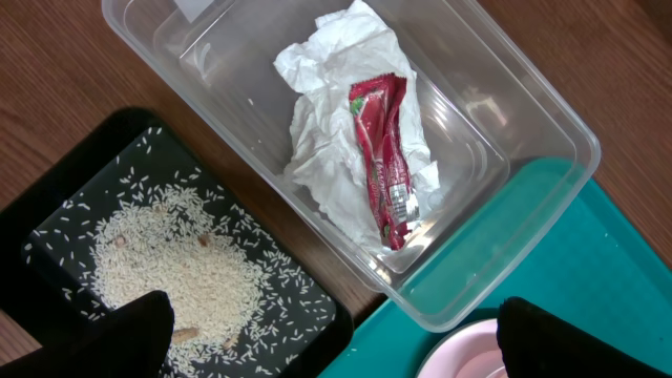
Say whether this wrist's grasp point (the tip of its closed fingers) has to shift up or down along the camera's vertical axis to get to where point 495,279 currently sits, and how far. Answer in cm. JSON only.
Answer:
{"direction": "down", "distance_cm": 2.8}

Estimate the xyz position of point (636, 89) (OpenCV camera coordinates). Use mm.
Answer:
(325, -109, 366)

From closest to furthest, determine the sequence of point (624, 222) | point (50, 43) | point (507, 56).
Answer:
1. point (507, 56)
2. point (50, 43)
3. point (624, 222)

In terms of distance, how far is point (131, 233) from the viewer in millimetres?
303

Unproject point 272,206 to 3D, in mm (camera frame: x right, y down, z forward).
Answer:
(-61, 15, 321)

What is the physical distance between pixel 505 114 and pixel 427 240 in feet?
0.443

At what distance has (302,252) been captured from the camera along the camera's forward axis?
32.5 cm

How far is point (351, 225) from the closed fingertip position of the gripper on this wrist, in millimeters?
188

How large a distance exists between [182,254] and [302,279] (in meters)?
0.112

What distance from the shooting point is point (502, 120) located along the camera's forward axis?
31.1cm

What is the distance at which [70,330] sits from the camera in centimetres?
29.5

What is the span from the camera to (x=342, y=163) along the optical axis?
0.903 ft

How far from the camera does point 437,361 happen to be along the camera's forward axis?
1.067 feet

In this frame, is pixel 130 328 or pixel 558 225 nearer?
pixel 130 328

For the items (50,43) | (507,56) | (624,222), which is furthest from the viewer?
(624,222)

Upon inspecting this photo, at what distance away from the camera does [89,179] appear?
0.982 ft

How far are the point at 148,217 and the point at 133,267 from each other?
4.6 centimetres

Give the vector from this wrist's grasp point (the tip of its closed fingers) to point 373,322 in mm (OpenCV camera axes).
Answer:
(35, 94, 233)

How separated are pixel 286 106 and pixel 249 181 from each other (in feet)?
0.254

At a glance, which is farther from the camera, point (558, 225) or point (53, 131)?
point (558, 225)

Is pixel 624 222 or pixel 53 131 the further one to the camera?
pixel 624 222

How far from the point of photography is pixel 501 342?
9.5 centimetres

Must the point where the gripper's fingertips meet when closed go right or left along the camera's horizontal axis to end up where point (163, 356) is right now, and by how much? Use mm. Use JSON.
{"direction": "left", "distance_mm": 47}

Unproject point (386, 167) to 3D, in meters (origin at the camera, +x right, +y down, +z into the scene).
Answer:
(0.039, -0.018, 0.271)

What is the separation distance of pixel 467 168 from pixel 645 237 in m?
0.221

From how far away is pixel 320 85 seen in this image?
294 mm

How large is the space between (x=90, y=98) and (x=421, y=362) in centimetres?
39.6
